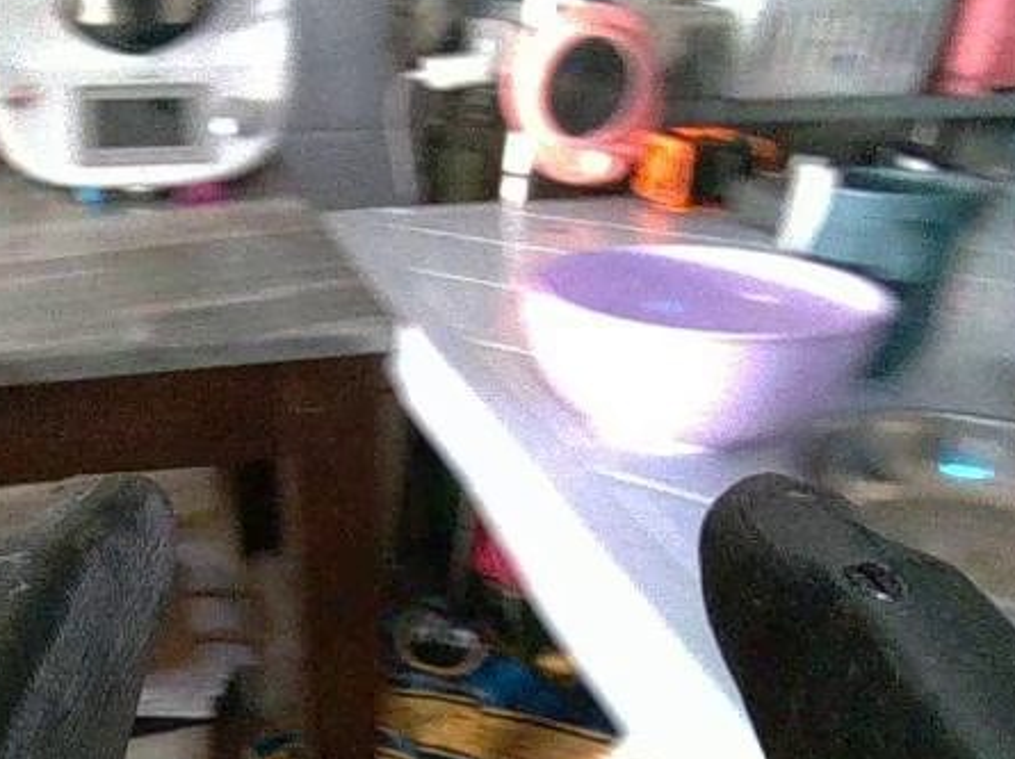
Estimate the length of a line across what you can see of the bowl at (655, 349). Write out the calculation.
Actual size ≈ 13.0 cm
Endpoints: (532, 349), (872, 349)
Apparent size = 872 − 532 = 340 px
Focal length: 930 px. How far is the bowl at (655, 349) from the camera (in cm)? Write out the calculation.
Distance from the camera = focal length × actual size / apparent size = 930 × 13.0 / 340 = 35.6 cm
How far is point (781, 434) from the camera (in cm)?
36.5
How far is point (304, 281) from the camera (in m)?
0.628
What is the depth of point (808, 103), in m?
0.902
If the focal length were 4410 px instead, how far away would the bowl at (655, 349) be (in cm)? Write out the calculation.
Distance from the camera = focal length × actual size / apparent size = 4410 × 13.0 / 340 = 168.6 cm
